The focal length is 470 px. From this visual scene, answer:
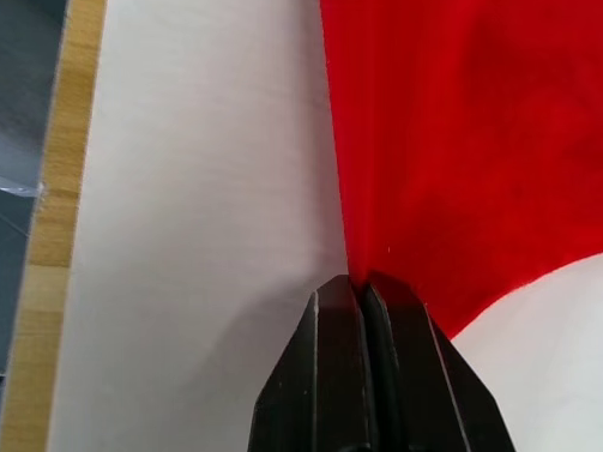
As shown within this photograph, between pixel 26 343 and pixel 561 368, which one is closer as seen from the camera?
pixel 26 343

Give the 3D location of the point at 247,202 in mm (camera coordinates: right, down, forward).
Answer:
(-11, -5, 101)

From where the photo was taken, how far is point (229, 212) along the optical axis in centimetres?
10.0

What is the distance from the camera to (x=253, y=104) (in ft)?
0.346

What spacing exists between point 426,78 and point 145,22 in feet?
0.208

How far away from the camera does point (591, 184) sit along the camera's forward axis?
0.111 meters

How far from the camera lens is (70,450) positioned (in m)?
0.085

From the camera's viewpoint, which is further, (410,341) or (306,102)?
(306,102)

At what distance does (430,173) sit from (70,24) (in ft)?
0.270

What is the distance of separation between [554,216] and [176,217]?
8.6 centimetres

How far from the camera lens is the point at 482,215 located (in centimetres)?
10.4

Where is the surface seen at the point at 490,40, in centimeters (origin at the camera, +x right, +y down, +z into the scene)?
(4.7, -4.6, 11.3)

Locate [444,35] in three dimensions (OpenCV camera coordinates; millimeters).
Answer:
(34, -45, 109)

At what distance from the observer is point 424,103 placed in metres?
0.106

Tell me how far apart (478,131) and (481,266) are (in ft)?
0.106

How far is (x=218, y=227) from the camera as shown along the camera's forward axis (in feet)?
0.325

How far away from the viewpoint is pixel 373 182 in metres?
0.101

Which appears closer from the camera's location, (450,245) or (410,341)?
(410,341)

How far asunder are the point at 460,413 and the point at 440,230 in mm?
49

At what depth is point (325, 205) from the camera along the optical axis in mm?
102

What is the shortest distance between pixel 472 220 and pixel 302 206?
1.50 inches
